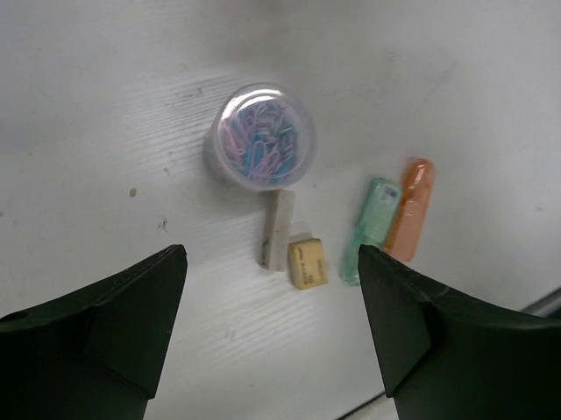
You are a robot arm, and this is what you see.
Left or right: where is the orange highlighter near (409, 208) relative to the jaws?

right

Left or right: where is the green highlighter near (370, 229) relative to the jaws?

right

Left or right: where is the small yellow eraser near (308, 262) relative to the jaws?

right

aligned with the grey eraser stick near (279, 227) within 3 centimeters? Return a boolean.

false

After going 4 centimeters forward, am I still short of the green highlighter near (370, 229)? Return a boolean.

true

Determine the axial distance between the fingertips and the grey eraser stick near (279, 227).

5.5 centimeters

